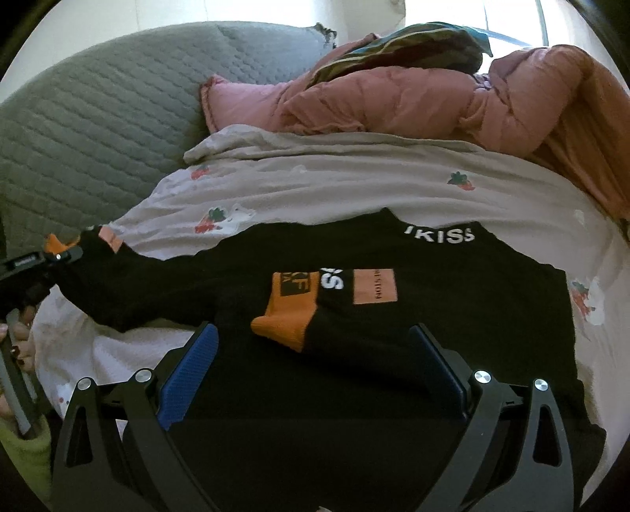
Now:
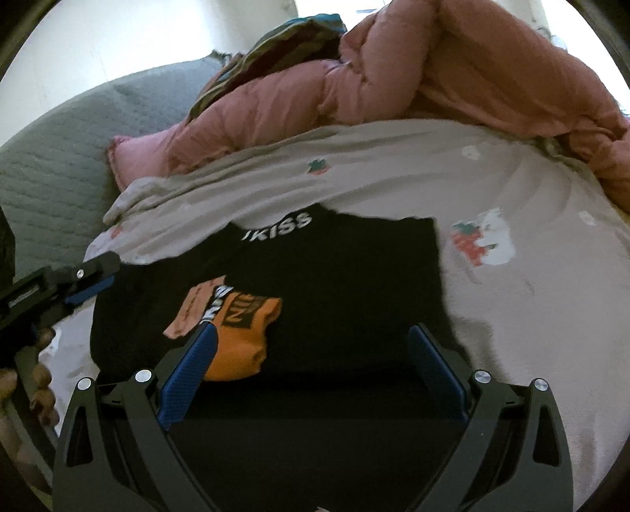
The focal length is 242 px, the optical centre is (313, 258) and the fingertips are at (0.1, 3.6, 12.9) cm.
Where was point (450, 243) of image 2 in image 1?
[571, 296]
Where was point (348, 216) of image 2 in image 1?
[504, 245]
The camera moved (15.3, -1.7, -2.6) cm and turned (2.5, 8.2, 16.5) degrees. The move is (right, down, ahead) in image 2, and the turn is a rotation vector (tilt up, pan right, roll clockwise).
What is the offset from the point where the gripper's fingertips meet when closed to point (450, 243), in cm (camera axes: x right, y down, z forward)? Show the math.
In image 1: (571, 296)
Lens distortion: too large to triangulate
Estimated depth ≈ 23.5 cm
Right of the camera ≈ 15.1 cm
Down from the camera ≈ -1.7 cm
From the fingertips = (right, down, depth) − fingertips = (15.1, -1.7, 23.5) − (0.1, 3.6, 12.9) = (15.0, -5.3, 10.6) cm
Between the fingers? no
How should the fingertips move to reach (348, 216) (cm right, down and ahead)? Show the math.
In image 1: (504, 245)
Lens distortion: too large to triangulate
Estimated depth ≈ 29.3 cm
Right of the camera ≈ 4.4 cm
Down from the camera ≈ -5.2 cm
From the fingertips = (right, down, depth) − fingertips = (4.4, -5.2, 29.3) − (0.1, 3.6, 12.9) = (4.3, -8.8, 16.4) cm
Between the fingers? no
